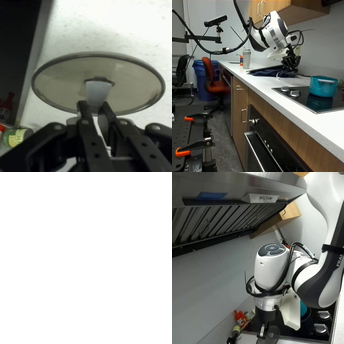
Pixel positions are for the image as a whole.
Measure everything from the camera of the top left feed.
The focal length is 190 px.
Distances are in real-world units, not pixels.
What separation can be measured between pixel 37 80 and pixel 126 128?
0.299 feet

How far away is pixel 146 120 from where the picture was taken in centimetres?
33.5

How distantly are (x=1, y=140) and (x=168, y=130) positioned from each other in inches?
16.78

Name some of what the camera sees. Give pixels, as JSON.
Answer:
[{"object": "round glass lid", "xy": [58, 81]}]

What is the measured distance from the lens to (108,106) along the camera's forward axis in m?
0.158

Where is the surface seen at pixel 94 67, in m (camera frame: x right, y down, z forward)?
(0.006, -0.015, 0.158)

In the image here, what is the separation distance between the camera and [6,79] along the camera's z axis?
29.4 centimetres

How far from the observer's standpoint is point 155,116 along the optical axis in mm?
321

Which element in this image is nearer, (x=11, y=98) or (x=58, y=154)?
(x=58, y=154)

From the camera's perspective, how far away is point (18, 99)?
13.34 inches

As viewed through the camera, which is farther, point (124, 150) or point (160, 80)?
point (160, 80)

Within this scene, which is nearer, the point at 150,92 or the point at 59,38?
the point at 150,92

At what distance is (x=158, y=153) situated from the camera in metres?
0.096

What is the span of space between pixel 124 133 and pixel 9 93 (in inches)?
10.30

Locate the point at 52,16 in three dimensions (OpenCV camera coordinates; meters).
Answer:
(-0.035, -0.072, 0.201)

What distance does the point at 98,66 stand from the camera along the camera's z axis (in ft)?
0.514

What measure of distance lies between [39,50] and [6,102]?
16.6cm

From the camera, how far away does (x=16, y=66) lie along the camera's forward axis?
0.266m
